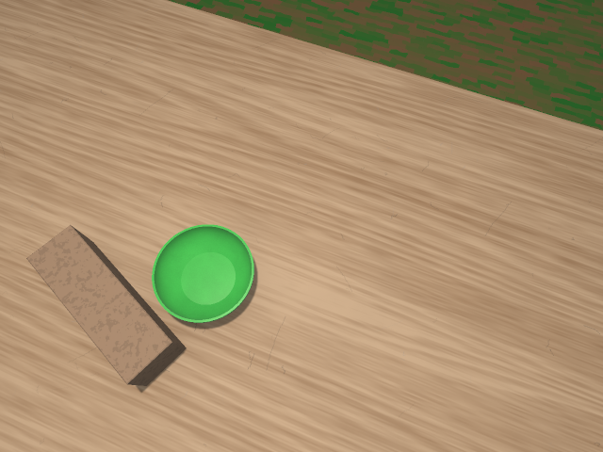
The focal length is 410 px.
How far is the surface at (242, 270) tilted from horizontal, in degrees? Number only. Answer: 37
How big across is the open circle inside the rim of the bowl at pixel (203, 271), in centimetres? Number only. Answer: 8.6
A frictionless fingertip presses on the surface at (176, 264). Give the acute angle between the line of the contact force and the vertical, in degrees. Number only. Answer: 35
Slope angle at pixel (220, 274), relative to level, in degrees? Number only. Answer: 0
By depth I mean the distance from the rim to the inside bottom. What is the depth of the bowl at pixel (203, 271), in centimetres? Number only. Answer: 2.2
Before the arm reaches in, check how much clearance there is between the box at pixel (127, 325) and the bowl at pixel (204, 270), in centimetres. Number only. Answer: 1.0
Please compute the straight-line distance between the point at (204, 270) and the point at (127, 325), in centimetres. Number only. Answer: 8.5
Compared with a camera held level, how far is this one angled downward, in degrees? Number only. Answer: 67
